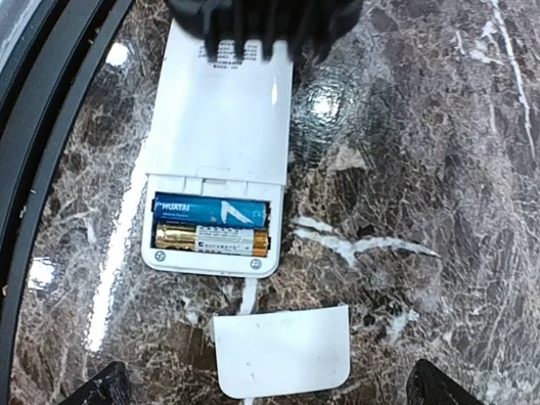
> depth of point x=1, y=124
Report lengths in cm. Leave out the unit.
13.6
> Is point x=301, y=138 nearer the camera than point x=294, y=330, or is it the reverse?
point x=294, y=330
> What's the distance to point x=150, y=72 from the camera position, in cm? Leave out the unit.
14.8
